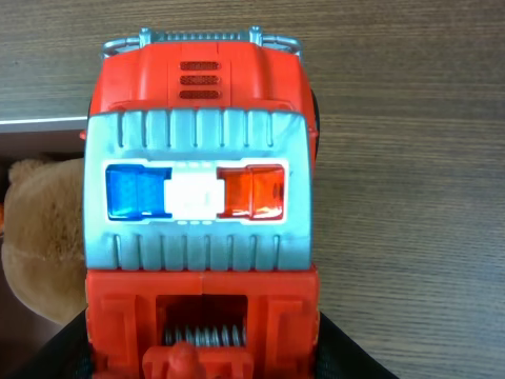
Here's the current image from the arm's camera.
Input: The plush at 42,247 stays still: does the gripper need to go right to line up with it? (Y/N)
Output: N.
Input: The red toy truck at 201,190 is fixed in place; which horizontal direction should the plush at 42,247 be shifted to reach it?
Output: right
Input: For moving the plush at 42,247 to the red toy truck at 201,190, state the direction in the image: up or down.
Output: up
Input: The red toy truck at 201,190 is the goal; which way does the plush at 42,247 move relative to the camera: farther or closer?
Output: closer
